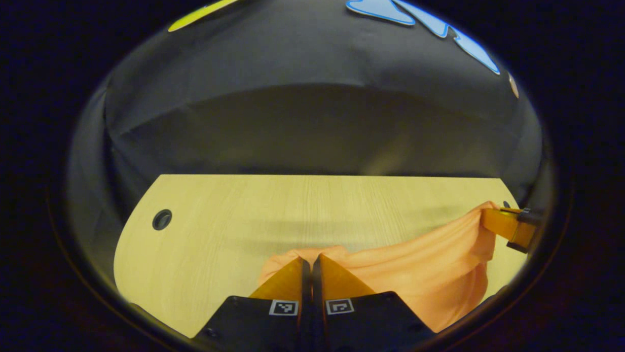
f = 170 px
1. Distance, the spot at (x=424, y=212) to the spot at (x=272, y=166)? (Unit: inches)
12.9 in
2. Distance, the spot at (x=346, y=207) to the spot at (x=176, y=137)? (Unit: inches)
16.0 in
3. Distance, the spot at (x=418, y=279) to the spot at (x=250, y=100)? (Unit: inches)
16.1 in
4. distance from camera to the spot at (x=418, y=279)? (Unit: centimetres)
14.0 cm
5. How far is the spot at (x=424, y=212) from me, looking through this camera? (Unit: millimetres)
254 mm
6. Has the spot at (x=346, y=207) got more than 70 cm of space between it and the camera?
No
